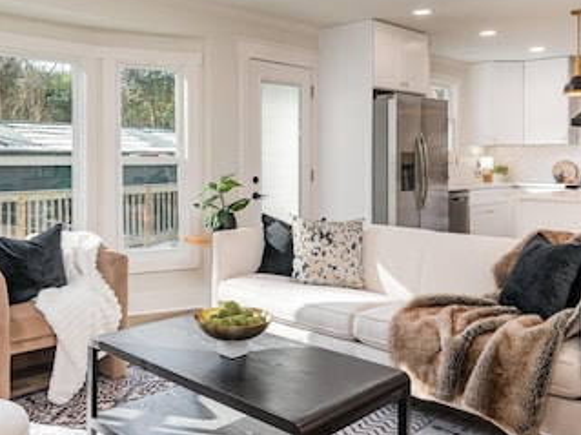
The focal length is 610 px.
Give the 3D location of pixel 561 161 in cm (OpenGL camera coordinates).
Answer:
(346, 74, -799)

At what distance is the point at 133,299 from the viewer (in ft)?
15.9

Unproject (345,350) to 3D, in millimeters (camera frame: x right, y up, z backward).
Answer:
(287, -705, -3354)

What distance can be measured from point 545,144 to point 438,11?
3.53m

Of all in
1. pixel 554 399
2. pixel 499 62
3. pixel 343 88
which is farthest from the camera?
pixel 499 62

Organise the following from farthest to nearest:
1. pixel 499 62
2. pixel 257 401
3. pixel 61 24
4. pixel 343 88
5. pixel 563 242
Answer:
pixel 499 62 → pixel 343 88 → pixel 61 24 → pixel 563 242 → pixel 257 401

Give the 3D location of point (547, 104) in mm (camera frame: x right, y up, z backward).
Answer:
(3160, 1407, -7646)

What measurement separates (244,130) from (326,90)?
41.6 inches

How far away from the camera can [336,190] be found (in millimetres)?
5872

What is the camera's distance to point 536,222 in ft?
17.8

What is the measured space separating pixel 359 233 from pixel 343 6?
2.10 meters

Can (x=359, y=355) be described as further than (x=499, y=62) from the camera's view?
No

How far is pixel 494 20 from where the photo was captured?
18.3 ft

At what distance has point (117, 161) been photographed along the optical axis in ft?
15.5

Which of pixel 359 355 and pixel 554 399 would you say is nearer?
pixel 554 399

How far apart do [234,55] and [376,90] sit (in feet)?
4.57

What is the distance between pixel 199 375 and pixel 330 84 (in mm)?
4021

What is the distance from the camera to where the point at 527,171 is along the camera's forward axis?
27.2 feet

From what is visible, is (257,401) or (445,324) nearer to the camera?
(257,401)

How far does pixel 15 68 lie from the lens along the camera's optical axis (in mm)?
4255

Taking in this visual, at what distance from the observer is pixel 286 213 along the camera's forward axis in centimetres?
576

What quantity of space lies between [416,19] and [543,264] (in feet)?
10.5

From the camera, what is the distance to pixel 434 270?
12.0 feet
